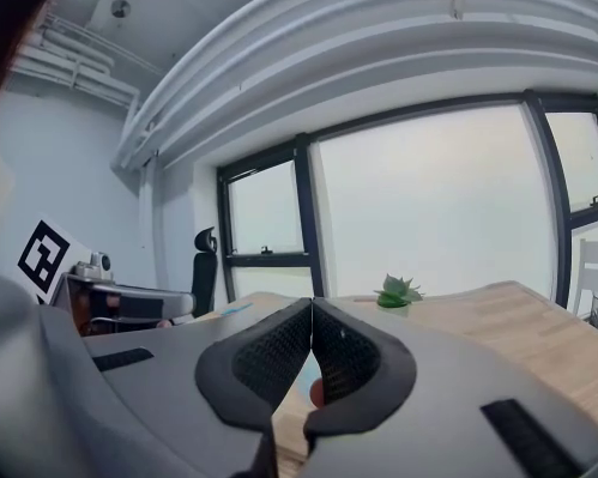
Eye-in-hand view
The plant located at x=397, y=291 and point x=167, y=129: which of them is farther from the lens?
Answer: point x=167, y=129
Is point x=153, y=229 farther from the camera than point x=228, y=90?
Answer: yep
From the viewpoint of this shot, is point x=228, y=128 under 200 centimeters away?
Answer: yep
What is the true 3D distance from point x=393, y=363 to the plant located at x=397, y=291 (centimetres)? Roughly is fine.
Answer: 54
